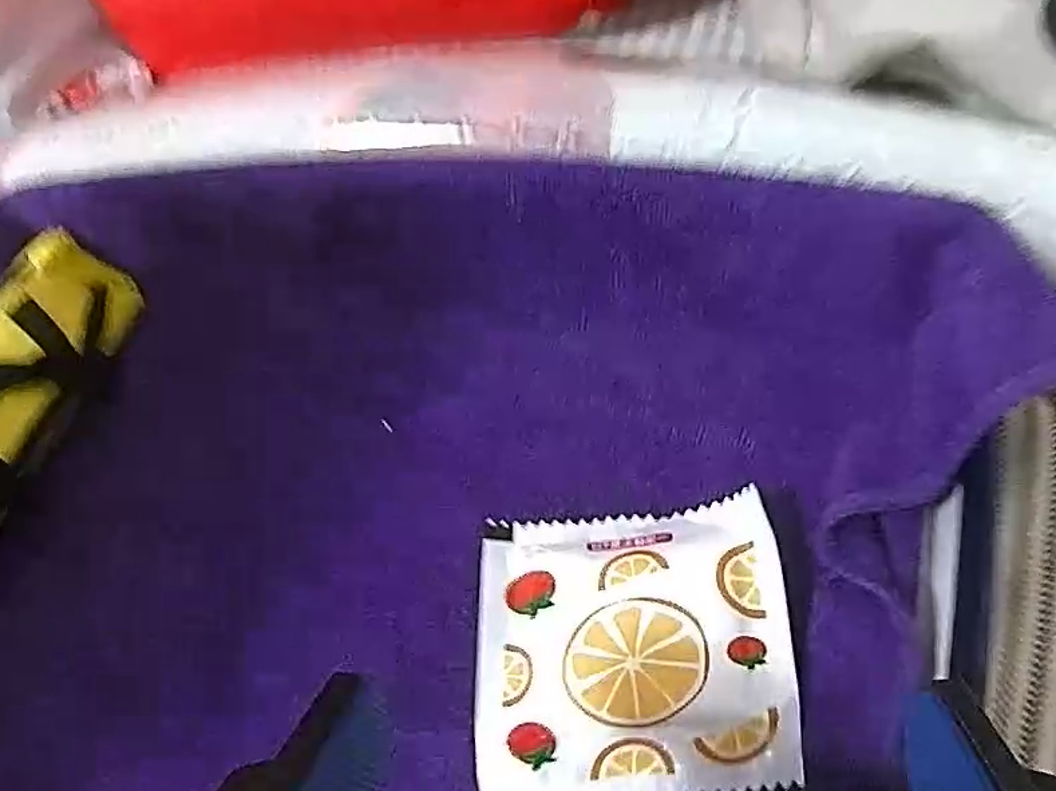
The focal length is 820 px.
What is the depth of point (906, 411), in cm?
16.5
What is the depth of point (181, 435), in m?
0.206
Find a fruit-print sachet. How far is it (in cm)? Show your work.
Pixel: (635, 649)
Edges: (477, 660), (790, 637)
Apparent size = sqrt((790 - 477)**2 + (660 - 637)**2) = 314 px
True size ~ 6.5 cm
Distance from the camera = focal length * true size / apparent size = 820 * 6.5 / 314 = 17.0 cm
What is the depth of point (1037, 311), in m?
0.154
